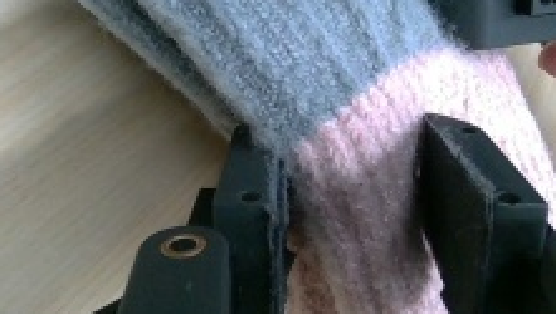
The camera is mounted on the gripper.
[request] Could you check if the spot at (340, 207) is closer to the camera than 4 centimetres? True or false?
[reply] false
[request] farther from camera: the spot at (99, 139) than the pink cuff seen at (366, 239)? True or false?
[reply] true
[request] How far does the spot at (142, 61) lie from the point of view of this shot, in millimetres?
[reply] 132 millimetres
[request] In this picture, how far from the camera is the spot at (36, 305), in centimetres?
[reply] 10.7 centimetres
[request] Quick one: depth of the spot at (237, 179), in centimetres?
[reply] 8.0 centimetres
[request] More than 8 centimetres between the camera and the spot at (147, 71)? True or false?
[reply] true
